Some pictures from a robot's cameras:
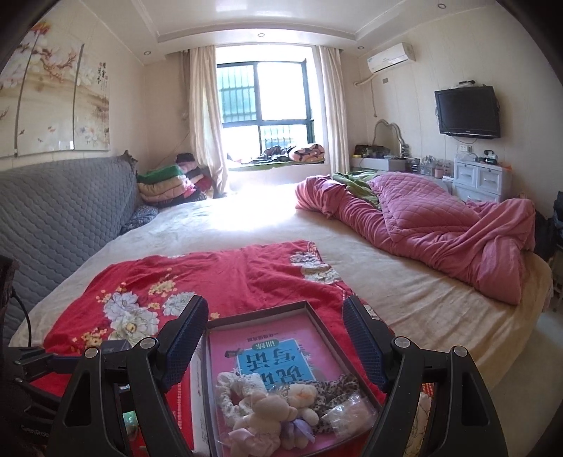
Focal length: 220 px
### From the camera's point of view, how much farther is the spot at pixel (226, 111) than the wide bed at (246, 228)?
It's 2.09 m farther away.

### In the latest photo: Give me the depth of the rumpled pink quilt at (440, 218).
Maybe 0.60 m.

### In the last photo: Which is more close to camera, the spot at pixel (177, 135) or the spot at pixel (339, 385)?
That's the spot at pixel (339, 385).

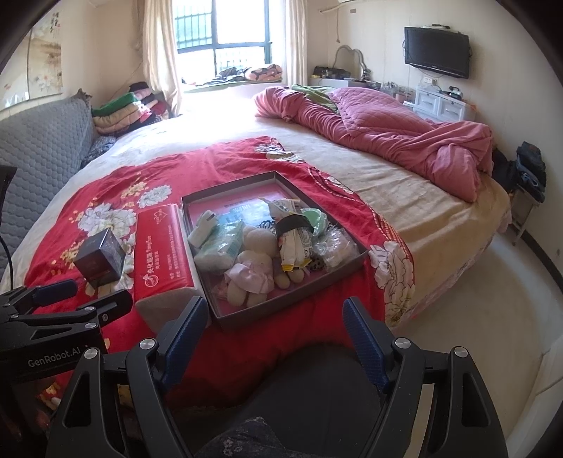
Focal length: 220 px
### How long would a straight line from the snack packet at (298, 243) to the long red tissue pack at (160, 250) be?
~0.17 m

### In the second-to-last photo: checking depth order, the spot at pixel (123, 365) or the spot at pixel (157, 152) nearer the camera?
It looks like the spot at pixel (123, 365) is nearer.

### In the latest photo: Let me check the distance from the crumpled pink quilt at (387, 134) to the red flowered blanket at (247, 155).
Close to 0.50 m.

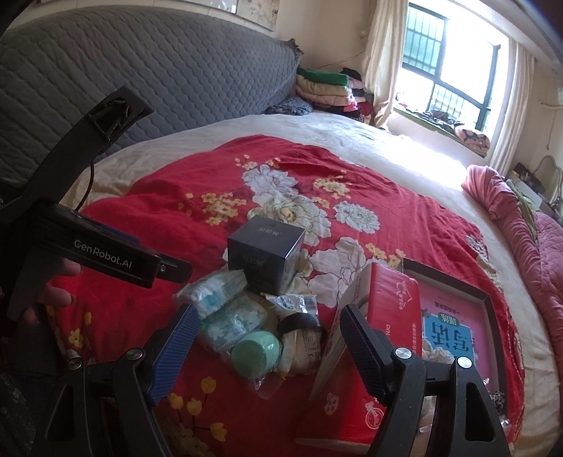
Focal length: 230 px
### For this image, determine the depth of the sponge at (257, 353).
Maybe 0.18 m.

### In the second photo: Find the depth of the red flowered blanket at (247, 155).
It's 0.63 m away.

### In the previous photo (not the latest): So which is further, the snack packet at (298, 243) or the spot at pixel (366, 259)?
It would be the spot at pixel (366, 259).

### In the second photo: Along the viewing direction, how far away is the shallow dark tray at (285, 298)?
0.25 m.

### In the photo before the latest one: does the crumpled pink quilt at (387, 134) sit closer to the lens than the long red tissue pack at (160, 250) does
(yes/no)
No.

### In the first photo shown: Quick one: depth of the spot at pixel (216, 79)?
Roughly 2.21 m from the viewpoint.

